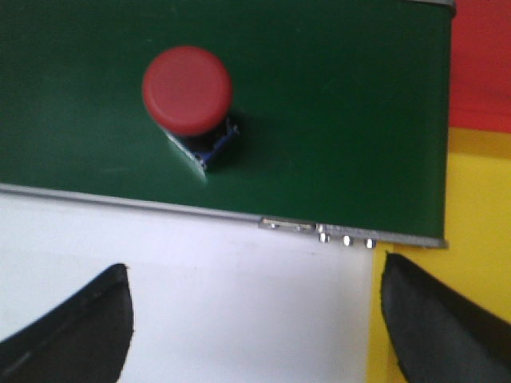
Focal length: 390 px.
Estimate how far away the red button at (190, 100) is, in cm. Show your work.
Actual size ≈ 3.9 cm
Edges: (173, 48), (201, 133)
Apparent size = √((201 − 173)² + (133 − 48)²) = 89 px
Distance from the camera = focal length × actual size ÷ apparent size = 390 × 3.9 ÷ 89 = 17.1 cm
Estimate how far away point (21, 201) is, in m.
0.301
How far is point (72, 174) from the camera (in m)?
0.236
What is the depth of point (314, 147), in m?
0.244
